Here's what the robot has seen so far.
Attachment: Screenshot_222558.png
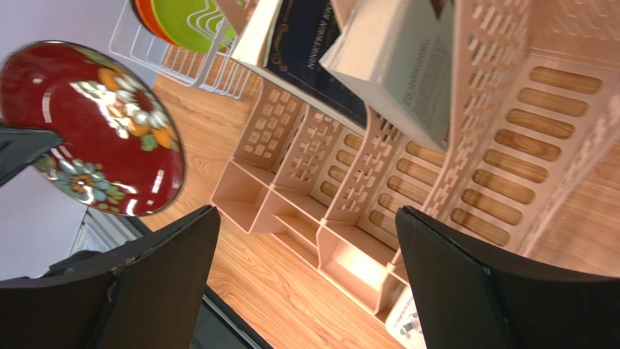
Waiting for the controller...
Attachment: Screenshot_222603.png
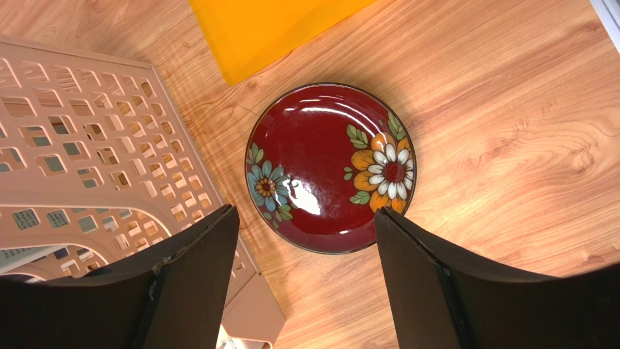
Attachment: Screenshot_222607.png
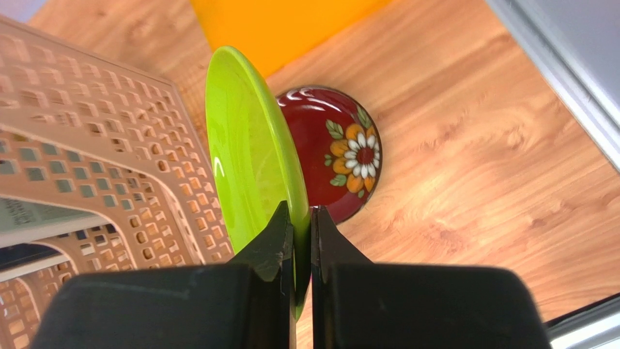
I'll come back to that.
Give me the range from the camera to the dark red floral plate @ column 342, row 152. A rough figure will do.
0.35 metres
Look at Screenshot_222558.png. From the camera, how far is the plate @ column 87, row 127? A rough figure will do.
0.27 metres
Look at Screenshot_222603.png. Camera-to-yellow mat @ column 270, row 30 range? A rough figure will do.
0.29 metres
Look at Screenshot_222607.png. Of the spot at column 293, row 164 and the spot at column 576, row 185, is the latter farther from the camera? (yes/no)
yes
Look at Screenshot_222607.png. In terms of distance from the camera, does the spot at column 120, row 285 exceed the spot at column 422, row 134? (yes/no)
no
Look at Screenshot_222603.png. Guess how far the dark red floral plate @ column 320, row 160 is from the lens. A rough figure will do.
0.29 metres
